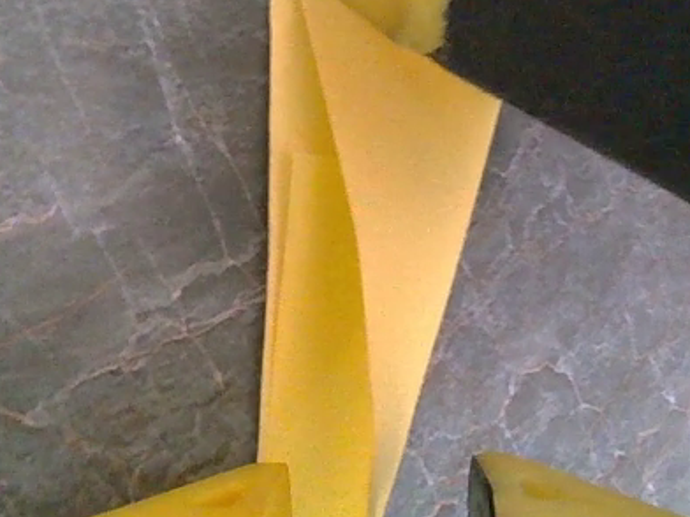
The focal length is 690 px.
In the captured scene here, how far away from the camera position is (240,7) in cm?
9.6

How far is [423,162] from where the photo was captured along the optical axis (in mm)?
111

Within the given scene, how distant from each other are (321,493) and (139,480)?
0.028 metres

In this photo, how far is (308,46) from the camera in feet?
0.325

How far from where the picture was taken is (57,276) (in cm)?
8.4

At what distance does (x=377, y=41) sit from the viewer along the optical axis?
10.3 cm

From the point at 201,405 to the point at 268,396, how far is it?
10 mm

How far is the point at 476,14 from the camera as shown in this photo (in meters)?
0.067

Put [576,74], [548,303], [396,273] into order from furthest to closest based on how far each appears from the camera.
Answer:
[548,303], [396,273], [576,74]

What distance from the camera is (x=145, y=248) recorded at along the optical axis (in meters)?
0.090

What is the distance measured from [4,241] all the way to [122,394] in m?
0.024

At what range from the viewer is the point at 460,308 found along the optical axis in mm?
126

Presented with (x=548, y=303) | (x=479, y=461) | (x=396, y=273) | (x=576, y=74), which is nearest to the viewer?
(x=576, y=74)

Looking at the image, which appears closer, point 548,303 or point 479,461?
point 479,461

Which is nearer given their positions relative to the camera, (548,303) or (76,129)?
(76,129)

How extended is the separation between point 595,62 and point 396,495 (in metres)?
0.082

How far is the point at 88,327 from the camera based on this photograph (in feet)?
0.285

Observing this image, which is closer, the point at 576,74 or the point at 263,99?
the point at 576,74

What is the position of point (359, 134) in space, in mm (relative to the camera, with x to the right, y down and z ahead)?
(2, -19, 104)

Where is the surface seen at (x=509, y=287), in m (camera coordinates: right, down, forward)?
(0.032, 0.006, 0.134)

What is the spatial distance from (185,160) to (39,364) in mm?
31

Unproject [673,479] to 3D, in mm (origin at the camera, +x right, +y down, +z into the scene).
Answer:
(85, 57, 177)

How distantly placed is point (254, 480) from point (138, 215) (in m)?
0.036
